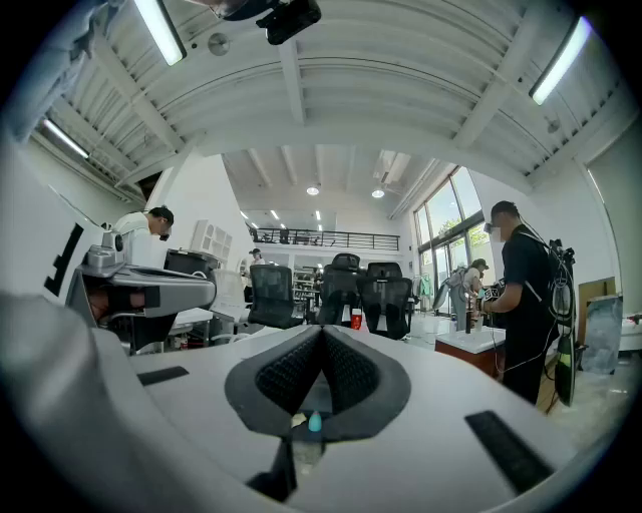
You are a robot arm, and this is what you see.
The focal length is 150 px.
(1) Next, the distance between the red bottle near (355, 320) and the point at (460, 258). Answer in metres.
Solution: 4.14
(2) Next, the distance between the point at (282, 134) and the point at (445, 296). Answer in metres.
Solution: 3.24
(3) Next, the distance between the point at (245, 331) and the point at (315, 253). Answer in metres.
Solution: 4.52
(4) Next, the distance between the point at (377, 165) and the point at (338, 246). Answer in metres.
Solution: 3.23
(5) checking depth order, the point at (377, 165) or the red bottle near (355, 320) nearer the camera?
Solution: red bottle near (355, 320)
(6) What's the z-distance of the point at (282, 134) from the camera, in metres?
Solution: 1.40
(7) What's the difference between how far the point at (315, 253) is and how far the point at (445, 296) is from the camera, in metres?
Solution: 3.98
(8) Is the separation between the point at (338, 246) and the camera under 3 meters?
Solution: nope
